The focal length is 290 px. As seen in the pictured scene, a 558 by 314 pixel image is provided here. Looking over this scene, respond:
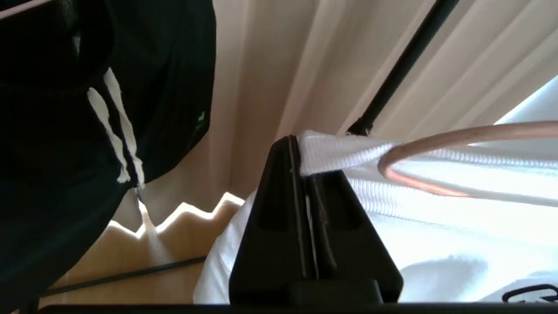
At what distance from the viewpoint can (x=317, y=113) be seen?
0.777 m

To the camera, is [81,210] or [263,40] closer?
[81,210]

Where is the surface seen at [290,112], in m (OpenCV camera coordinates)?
(0.038, -0.118, 0.749)

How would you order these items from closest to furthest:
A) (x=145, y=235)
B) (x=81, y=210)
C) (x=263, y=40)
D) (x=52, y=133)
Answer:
(x=52, y=133) → (x=81, y=210) → (x=263, y=40) → (x=145, y=235)

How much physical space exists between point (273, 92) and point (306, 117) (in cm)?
15.6

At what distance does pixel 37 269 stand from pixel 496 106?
1311 mm

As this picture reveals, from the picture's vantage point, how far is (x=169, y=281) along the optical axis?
3.124 ft

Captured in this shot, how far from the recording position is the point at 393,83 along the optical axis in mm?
314

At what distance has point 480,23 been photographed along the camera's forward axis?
0.614 m

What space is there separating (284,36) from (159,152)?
31.2 centimetres

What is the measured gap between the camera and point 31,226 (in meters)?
0.271

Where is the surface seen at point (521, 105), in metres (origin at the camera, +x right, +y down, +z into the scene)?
(0.919, -0.194, 1.036)

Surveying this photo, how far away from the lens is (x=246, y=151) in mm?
859

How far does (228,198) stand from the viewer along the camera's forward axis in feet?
3.602

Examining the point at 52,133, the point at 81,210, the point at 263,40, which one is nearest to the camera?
the point at 52,133

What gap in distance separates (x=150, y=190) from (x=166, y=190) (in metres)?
0.051

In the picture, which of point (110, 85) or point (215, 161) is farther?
point (215, 161)

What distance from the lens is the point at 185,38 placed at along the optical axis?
14.91 inches

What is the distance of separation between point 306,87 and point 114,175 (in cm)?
47.8

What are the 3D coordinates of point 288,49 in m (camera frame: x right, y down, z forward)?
(0.023, -0.216, 0.562)

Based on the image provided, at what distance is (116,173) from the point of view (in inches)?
12.52

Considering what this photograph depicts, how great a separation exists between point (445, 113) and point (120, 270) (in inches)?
48.04

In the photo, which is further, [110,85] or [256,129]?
[256,129]
